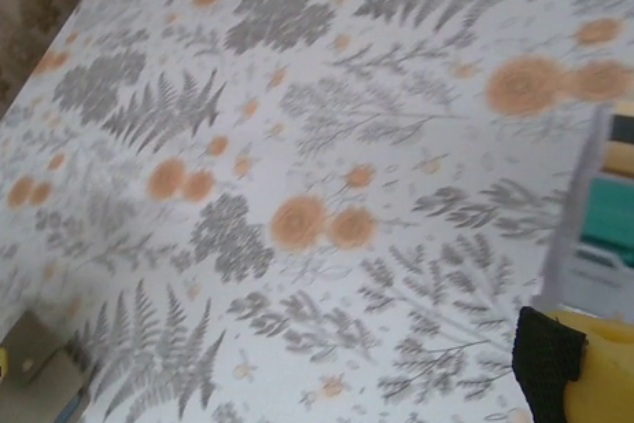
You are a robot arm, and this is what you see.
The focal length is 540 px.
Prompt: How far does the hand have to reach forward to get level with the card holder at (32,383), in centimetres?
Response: around 21.4 centimetres

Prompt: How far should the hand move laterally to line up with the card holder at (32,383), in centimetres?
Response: 16.1 centimetres left

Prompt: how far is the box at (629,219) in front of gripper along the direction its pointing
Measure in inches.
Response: around 4.7 inches

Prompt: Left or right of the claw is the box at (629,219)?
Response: right

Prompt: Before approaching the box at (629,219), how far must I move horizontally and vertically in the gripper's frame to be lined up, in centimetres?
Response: 16.4 centimetres right, 5.7 centimetres down

